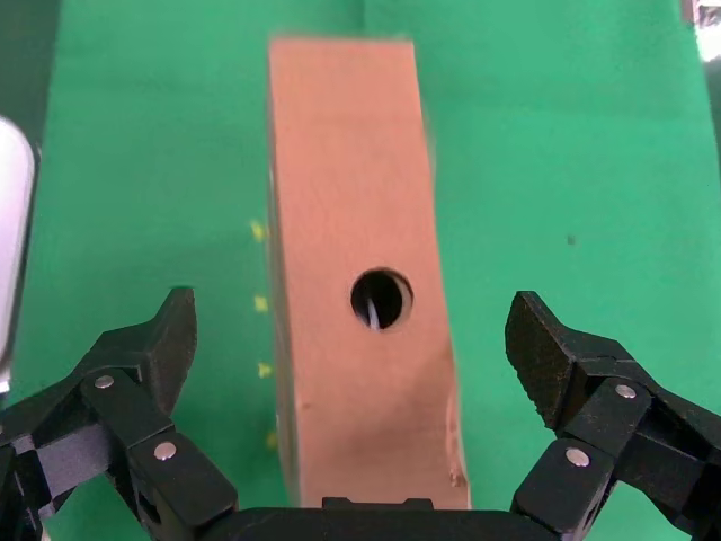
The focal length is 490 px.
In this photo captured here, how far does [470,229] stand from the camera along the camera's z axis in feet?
1.456

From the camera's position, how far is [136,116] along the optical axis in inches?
15.68

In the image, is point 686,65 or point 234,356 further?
point 686,65

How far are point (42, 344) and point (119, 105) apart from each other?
0.204m

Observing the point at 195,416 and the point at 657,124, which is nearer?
the point at 195,416

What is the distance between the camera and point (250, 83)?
0.418 metres

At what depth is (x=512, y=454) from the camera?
412mm

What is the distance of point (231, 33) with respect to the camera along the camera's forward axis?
0.424 m

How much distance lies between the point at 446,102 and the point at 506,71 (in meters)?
0.069

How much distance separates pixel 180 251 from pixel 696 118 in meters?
0.496

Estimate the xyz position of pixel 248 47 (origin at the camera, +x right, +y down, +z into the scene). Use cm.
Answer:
(-9.9, -19.5, 42.4)

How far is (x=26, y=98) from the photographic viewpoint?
45.7 centimetres

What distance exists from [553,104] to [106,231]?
41.5cm

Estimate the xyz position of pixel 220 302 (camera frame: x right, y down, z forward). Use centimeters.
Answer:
(-10.9, 2.5, 37.2)

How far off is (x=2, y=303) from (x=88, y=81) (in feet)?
0.702

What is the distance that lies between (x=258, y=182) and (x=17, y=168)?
24.9 centimetres

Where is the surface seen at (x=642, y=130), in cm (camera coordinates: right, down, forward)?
(26.5, -13.2, 48.3)

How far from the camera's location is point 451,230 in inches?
17.35

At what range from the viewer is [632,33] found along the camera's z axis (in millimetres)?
501

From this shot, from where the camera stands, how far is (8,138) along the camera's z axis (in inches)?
17.62
